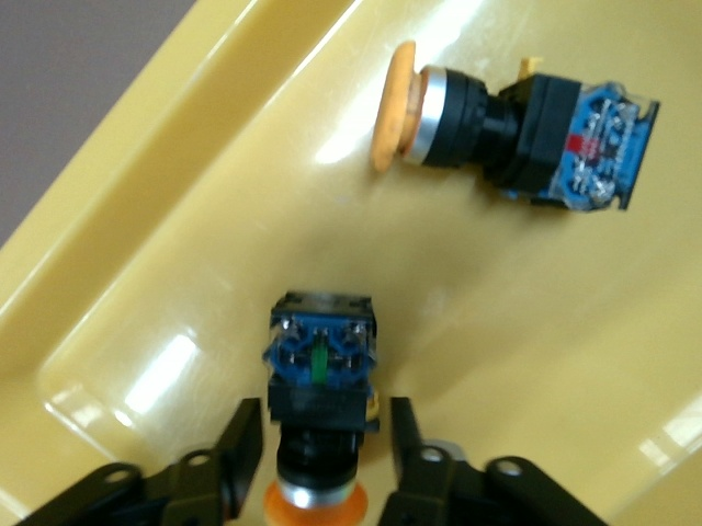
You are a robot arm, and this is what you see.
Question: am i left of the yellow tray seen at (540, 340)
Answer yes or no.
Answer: Yes.

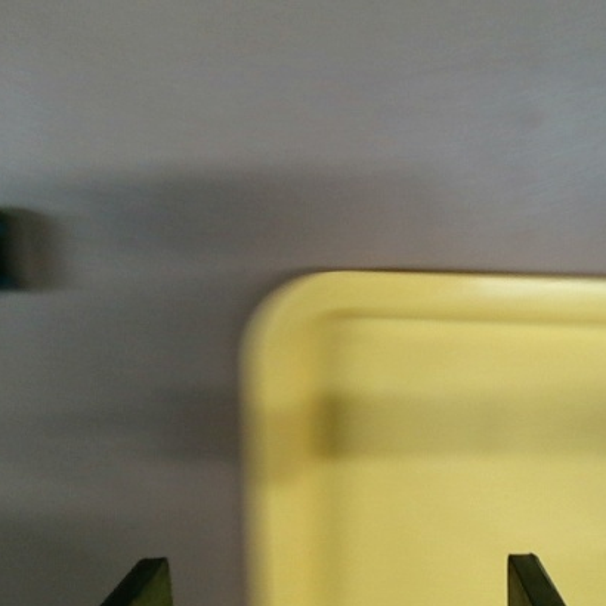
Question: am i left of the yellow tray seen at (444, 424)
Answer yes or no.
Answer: Yes.

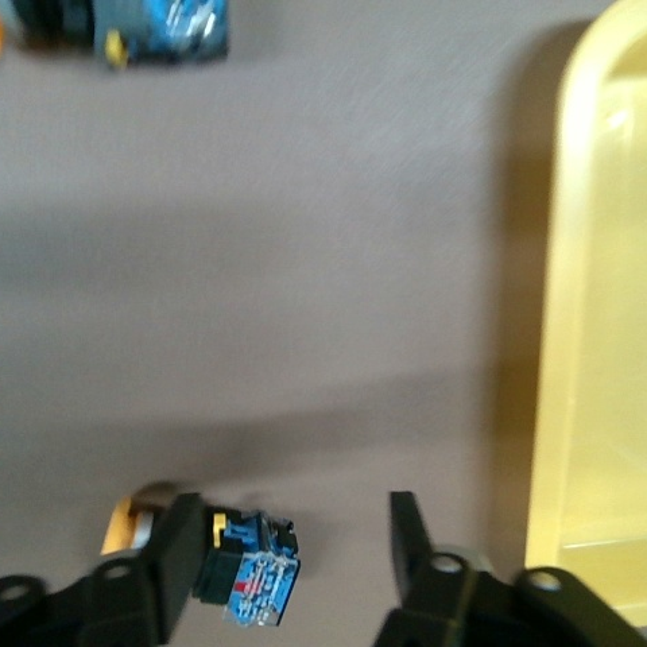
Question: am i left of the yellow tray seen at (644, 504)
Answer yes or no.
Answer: Yes.

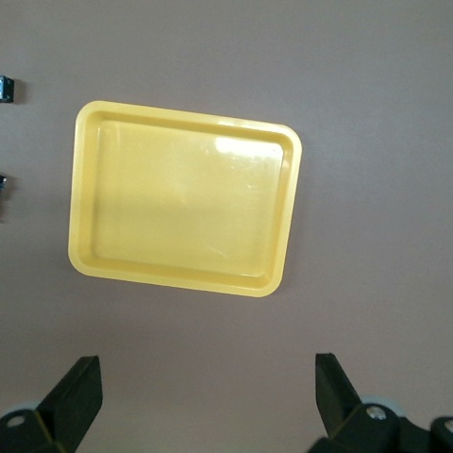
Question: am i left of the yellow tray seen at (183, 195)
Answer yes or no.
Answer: No.

